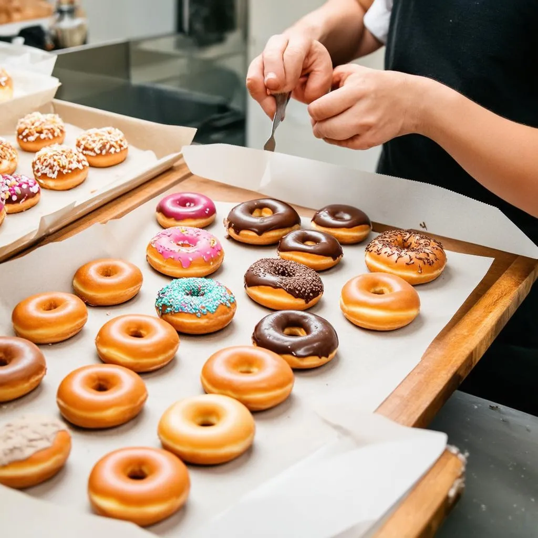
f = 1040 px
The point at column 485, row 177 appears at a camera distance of 43.9 inches.
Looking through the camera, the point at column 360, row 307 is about 43.4 inches away.
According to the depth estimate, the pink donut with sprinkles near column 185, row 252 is 46.5 inches from the camera.
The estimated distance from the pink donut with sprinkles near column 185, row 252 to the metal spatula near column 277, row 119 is 7.7 inches.
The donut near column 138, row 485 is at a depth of 34.2 inches.
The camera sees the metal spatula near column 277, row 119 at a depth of 48.5 inches.
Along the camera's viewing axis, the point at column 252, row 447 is 37.3 inches out.
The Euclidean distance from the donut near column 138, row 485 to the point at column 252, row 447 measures 4.9 inches.
